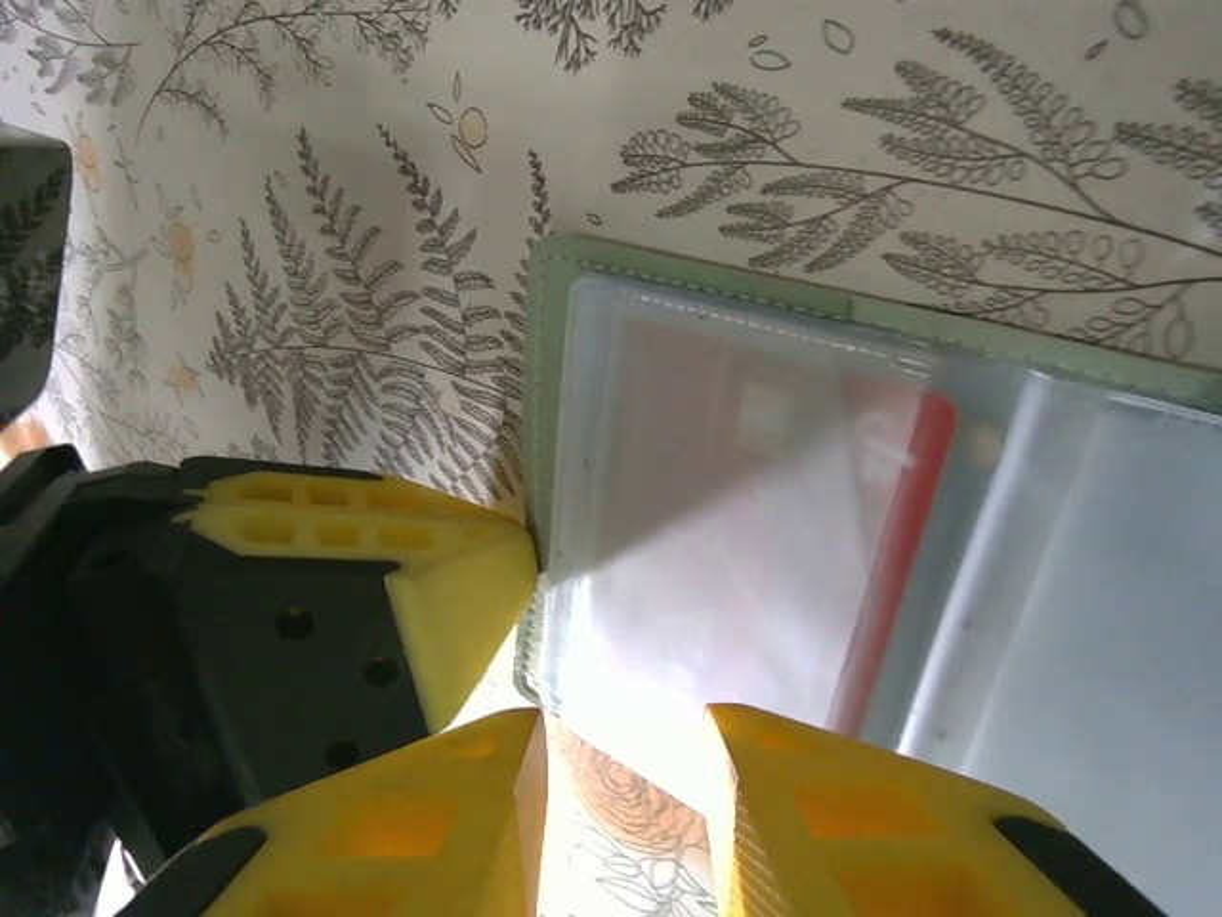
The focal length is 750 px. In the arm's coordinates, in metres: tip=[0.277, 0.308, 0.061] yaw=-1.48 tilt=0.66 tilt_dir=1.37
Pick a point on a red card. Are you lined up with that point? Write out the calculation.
Red card: pixel (898, 554)
Spot straight below the gripper: (765, 618)
Error right in the picture ≈ 0.021 m
Error up in the picture ≈ 0.016 m
Picture right, in the arm's axes = (cos(yaw), sin(yaw)) = (cos(-1.48), sin(-1.48)) = (0.091, -0.996)
Picture up, in the arm's axes = (-sin(yaw), cos(yaw)) = (0.996, 0.091)
Move = error right × picture right + error up × picture up = 0.021 × (0.091, -0.996) + 0.016 × (0.996, 0.091) = (0.018, -0.019) m
Target = tip + move = (0.277, 0.308) + (0.018, -0.019) = (0.295, 0.289) m
Length of the move = √(0.018² + (-0.019)²) = 0.026 m
Lined up (within 0.02 m)? 0.026 ≥ 0.02, so no
